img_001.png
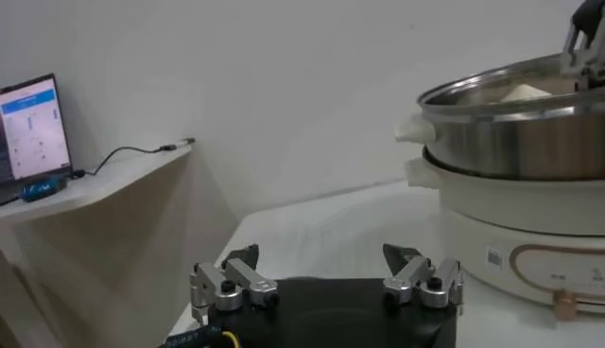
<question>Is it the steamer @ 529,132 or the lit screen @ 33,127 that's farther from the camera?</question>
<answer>the lit screen</answer>
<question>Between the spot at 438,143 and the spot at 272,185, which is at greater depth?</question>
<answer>the spot at 272,185</answer>
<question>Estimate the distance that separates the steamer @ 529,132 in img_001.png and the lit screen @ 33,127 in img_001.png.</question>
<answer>95.4 centimeters</answer>
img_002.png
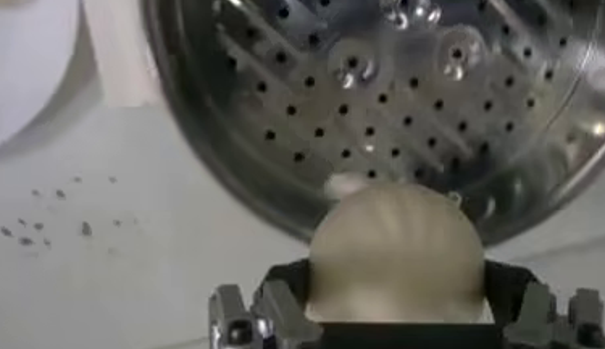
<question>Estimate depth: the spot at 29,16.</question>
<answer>45.8 centimeters</answer>
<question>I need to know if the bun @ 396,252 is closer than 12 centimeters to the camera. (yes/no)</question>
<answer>no</answer>
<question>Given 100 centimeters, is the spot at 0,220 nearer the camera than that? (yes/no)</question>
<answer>yes</answer>
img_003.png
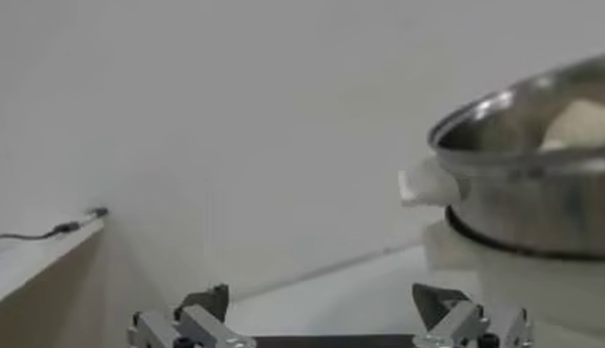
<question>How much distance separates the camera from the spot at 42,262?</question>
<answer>56.9 centimeters</answer>
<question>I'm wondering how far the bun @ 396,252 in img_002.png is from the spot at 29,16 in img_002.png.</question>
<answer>39.2 centimeters</answer>
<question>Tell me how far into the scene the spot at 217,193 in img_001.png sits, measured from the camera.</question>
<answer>79.3 centimeters</answer>
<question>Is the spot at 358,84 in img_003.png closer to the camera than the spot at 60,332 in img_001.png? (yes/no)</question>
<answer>yes</answer>
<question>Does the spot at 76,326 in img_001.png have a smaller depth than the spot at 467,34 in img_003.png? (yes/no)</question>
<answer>no</answer>
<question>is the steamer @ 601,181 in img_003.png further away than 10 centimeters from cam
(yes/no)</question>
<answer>yes</answer>
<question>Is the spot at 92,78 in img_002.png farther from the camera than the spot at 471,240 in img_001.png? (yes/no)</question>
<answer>yes</answer>
